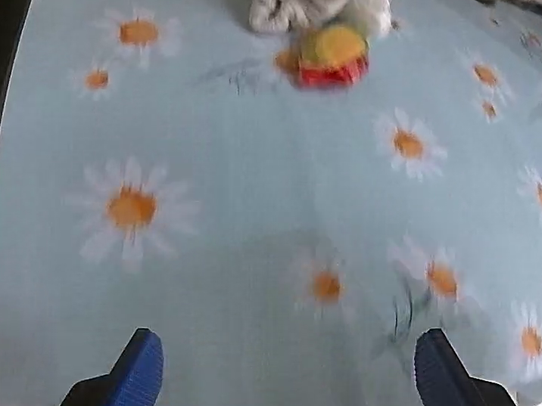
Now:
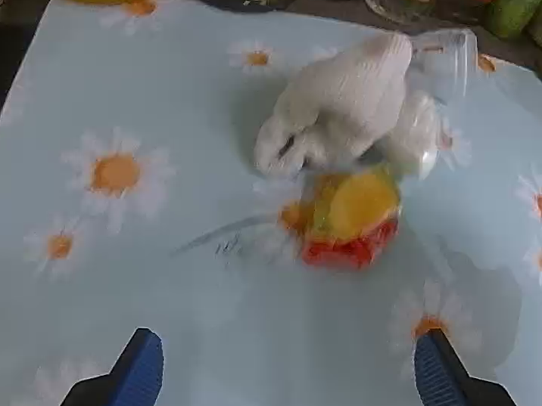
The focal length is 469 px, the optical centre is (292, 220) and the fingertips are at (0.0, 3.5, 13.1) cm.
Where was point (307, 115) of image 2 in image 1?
out of view
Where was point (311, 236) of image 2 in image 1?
[303, 66]
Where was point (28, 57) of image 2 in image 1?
out of view
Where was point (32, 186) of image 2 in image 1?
[67, 42]
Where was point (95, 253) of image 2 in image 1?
[129, 84]
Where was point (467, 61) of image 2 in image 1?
out of view
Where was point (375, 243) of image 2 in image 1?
[353, 72]
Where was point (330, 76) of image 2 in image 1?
out of view
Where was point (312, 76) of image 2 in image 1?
out of view
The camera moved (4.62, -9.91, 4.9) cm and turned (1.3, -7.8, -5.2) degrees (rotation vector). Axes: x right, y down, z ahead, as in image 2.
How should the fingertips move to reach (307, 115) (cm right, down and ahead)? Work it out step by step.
In image 1: out of view, so can't triangulate
Estimated depth ~ 24.1 cm
Right of the camera = (x - centre x) * depth / focal length = (307 - 292) * 24.1 / 469 = 0.8 cm
Down from the camera = (y - centre y) * depth / focal length = (115 - 220) * 24.1 / 469 = -5.4 cm
Offset = (right, down, depth) - fingertips = (0.8, -5.4, 24.1) - (0.0, 3.5, 13.1) = (0.8, -8.9, 11.0) cm
Between the fingers? no
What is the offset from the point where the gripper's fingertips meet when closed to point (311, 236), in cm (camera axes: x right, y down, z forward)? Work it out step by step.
In image 1: (303, 66)
Lens distortion: small
With the camera's turn undone = (303, 66) rotated by (-1.3, 7.8, 5.2) degrees = (381, 80)
Shift in y = 80 - 236 = -156 px
Pixels from centre = 80 - 220 = -140 px
Depth = (focal length * move down - pixels from centre * move ahead) / shift = (469 * (-9.91) - (-140) * 4.9) / (-156) = (-4647.79 - (-686)) / (-156) = -3961.79 / (-156) = 25.4 cm
Right of the camera = (x - centre x) * depth / focal length = (311 - 292) * 25.4 / 469 = 1.0 cm
Down from the camera = (y - centre y) * depth / focal length = (236 - 220) * 25.4 / 469 = 0.9 cm
Offset = (right, down, depth) - fingertips = (1.0, 0.9, 25.4) - (0.0, 3.5, 13.1) = (1.0, -2.6, 12.3) cm
Between the fingers? no
